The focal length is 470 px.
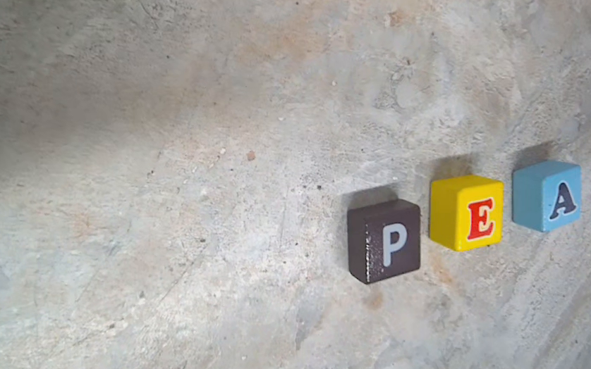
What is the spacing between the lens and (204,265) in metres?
0.189

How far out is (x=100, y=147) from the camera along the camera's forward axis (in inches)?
6.37

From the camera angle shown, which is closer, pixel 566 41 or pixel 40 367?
pixel 40 367

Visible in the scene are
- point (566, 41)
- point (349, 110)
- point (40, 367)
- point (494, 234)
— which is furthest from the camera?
point (566, 41)

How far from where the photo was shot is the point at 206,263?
189 millimetres

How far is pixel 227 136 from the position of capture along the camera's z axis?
0.598 ft

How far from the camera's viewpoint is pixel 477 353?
0.274 meters

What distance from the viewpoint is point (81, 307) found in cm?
17.0

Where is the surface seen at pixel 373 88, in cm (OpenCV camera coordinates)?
(3.3, -4.0, 20.8)

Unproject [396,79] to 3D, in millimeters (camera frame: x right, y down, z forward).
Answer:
(45, -44, 213)

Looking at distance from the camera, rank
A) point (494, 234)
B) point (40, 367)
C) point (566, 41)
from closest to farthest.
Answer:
1. point (40, 367)
2. point (494, 234)
3. point (566, 41)

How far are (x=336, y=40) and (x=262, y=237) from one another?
3.26 inches

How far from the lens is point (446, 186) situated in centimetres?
22.7

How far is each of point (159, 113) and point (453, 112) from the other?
0.140m

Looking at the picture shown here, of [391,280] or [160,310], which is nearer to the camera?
[160,310]

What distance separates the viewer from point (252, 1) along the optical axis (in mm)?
176

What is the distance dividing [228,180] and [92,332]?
0.072m

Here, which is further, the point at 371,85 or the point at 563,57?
the point at 563,57

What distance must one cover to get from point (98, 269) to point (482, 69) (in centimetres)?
19.3

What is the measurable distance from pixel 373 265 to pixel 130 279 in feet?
0.332

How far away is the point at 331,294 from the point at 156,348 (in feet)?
0.260

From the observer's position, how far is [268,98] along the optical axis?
187 mm

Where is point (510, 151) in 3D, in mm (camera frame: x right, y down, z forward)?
(113, -17, 255)
